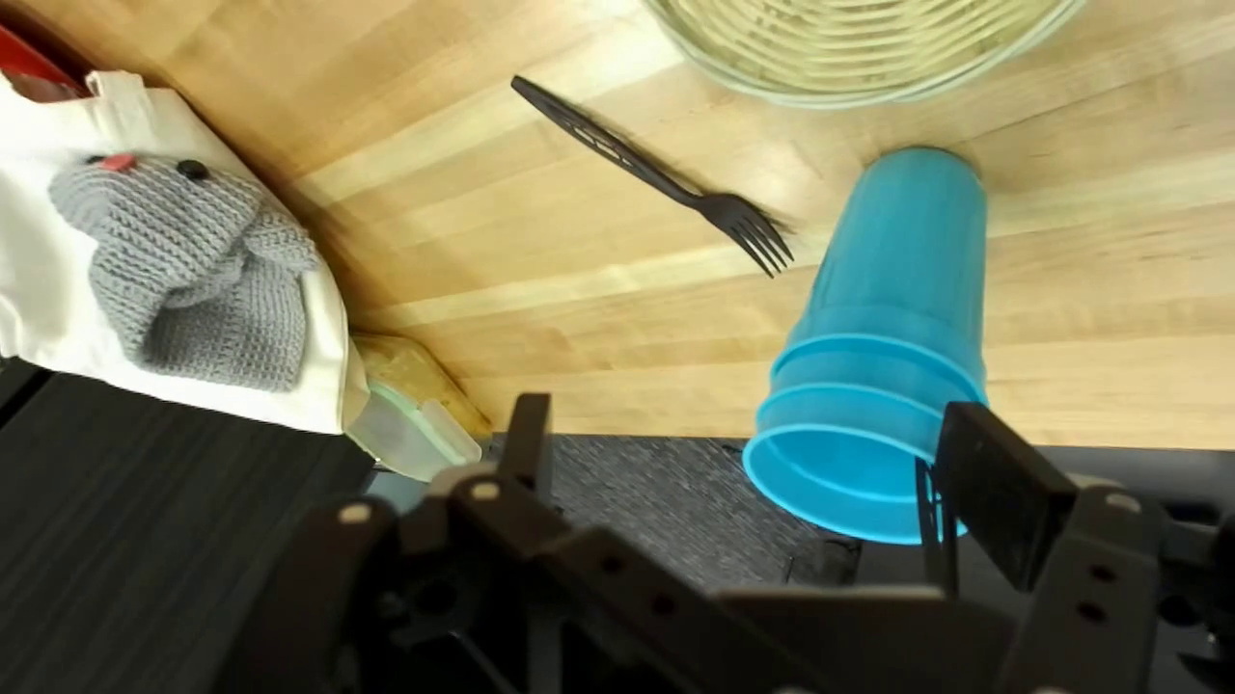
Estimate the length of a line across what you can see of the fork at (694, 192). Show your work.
Actual size ≈ 15.3 cm
Edges: (553, 92), (792, 261)
Apparent size = √((792 - 553)² + (261 - 92)²) = 293 px
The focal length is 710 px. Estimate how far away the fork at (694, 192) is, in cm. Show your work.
Depth = focal length · actual size / apparent size = 710 · 15.3 / 293 = 37.1 cm
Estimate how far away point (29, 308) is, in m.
0.526
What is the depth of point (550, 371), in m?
0.598
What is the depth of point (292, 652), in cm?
8.0
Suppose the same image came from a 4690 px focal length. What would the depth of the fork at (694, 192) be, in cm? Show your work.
Depth = focal length · actual size / apparent size = 4690 · 15.3 / 293 = 244.9 cm
